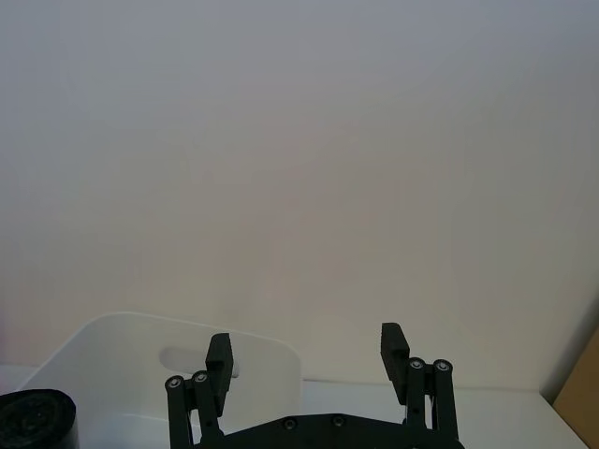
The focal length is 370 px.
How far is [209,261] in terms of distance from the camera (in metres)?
0.386

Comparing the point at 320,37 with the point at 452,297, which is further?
the point at 452,297

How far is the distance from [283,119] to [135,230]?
0.598 ft

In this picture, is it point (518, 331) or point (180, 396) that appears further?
point (518, 331)

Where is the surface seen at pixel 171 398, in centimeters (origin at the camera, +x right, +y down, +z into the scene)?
(-4.3, 6.0, 12.7)

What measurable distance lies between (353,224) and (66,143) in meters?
0.278

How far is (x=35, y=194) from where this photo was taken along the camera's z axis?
1.117ft

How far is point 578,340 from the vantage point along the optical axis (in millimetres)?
456

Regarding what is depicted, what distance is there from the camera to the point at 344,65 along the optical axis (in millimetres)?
315

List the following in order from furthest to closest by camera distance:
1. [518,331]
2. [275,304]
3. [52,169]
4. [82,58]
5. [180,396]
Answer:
[518,331]
[275,304]
[52,169]
[82,58]
[180,396]

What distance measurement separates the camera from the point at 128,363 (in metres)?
0.349

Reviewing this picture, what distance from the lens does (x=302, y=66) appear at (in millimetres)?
314

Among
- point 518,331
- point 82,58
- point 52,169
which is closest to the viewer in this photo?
point 82,58

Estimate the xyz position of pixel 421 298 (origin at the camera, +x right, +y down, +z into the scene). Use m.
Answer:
(0.143, 0.085, 0.423)

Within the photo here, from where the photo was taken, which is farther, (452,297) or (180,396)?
(452,297)

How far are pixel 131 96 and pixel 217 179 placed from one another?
0.332ft

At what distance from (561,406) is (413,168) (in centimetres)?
36.5

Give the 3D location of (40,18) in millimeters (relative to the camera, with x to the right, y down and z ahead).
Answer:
(-201, -162, 287)

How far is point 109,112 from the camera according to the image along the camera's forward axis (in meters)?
0.319

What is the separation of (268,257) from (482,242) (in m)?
0.232

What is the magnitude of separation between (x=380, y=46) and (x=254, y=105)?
119 millimetres

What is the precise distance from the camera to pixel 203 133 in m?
0.332

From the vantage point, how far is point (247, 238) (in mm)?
379
